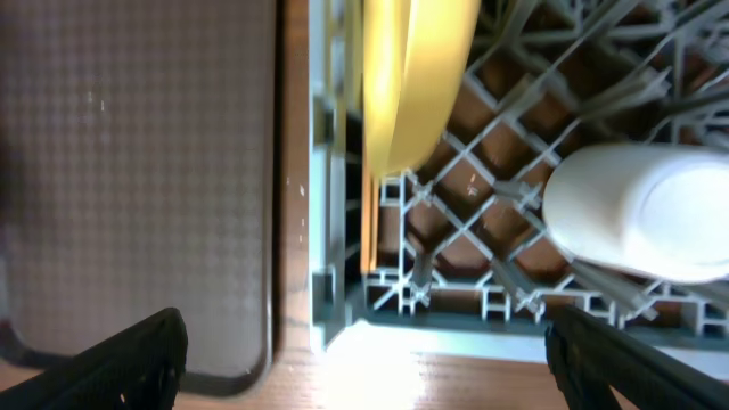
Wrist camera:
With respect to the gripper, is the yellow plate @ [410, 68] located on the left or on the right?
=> right
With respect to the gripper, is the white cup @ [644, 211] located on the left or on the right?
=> right
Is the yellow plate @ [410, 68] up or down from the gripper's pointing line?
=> up
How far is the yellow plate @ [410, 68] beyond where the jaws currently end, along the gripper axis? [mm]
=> 52 millimetres
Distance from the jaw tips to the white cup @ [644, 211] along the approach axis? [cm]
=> 7.1 centimetres
